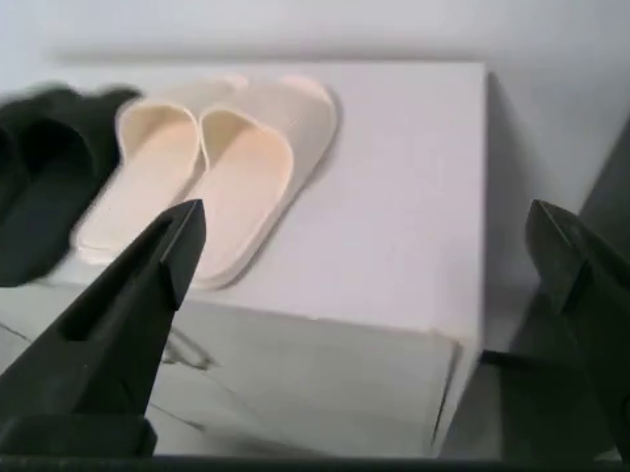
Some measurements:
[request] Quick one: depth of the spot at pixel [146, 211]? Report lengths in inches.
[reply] 15.8 inches
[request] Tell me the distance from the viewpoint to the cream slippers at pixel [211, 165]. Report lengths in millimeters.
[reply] 431 millimeters
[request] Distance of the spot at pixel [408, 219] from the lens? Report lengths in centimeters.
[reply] 37.7 centimeters
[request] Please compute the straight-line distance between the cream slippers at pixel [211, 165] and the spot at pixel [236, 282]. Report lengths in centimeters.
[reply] 12.9 centimeters
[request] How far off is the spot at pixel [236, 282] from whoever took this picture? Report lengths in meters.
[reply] 0.372 meters
